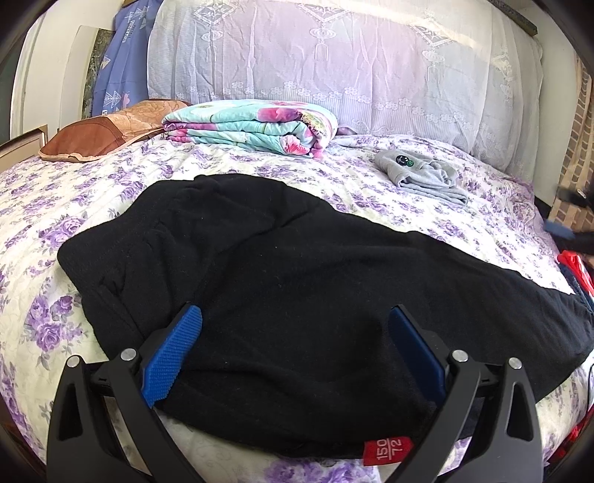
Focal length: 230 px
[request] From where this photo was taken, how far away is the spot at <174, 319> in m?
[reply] 0.084
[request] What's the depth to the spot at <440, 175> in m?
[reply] 0.497
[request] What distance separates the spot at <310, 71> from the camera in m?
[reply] 0.681
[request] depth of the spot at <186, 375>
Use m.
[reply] 0.076
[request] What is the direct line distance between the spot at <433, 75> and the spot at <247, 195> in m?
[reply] 0.936
